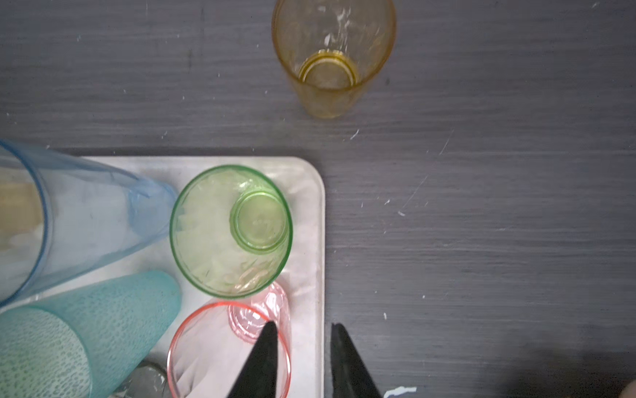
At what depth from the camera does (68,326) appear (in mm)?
142

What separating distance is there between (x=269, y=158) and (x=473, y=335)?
0.263 meters

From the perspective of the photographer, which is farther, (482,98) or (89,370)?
(482,98)

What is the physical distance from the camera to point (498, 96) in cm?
25.1

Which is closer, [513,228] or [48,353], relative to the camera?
[48,353]

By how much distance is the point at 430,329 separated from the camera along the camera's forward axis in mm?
252

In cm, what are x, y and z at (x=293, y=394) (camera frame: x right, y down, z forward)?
(-2.5, 18.7, 25.4)

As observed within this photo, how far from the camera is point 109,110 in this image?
25.8 centimetres

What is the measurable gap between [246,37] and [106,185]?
19.1 centimetres

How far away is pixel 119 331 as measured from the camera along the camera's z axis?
167 mm

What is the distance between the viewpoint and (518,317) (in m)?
0.250

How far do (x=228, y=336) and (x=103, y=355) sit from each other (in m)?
0.119

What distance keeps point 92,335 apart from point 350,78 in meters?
0.280

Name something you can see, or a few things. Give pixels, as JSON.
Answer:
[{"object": "amber glass", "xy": [332, 46]}]

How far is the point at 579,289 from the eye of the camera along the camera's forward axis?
249mm

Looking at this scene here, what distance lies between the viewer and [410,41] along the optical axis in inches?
9.94

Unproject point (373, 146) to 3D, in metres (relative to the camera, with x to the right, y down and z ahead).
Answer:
(0.056, -0.050, 0.253)

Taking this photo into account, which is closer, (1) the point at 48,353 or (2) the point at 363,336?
(1) the point at 48,353
